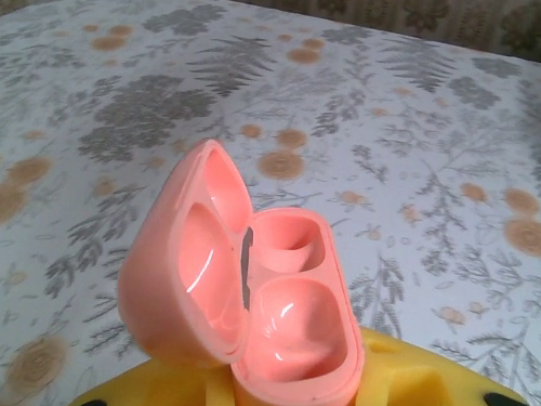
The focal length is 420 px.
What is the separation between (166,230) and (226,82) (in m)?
0.422

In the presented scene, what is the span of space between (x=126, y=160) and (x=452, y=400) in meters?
0.336

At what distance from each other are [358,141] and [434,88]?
0.502ft

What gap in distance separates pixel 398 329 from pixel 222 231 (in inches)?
8.07

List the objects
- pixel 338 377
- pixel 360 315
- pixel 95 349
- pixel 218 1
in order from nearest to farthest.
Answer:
pixel 338 377 < pixel 95 349 < pixel 360 315 < pixel 218 1

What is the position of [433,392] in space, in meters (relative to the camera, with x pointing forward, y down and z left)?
(0.066, 0.030, -0.026)

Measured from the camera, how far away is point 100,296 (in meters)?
0.261

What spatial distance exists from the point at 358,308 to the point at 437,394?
0.659 feet

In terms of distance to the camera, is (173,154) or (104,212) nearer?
(104,212)

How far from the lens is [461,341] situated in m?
0.246

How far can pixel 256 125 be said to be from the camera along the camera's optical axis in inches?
15.83

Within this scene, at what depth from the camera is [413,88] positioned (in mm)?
470

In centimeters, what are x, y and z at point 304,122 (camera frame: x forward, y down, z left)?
(40.9, -7.8, -3.3)

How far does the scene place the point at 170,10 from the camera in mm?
606

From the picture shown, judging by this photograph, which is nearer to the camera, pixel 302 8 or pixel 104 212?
pixel 104 212

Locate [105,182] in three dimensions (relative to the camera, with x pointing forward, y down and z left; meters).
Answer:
(0.335, -0.016, 0.130)

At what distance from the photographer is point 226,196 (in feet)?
0.313

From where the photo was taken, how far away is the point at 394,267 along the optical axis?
0.933 ft

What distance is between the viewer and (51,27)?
21.45 inches

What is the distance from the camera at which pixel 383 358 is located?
0.071m

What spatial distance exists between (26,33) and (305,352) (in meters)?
0.603

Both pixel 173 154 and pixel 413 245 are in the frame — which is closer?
pixel 413 245

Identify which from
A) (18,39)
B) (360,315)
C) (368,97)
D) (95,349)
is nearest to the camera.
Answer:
(95,349)
